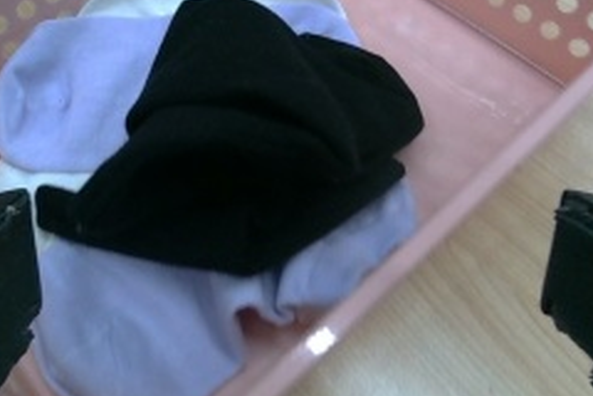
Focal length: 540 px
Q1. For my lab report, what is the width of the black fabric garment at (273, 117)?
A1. Somewhere near 8.1cm.

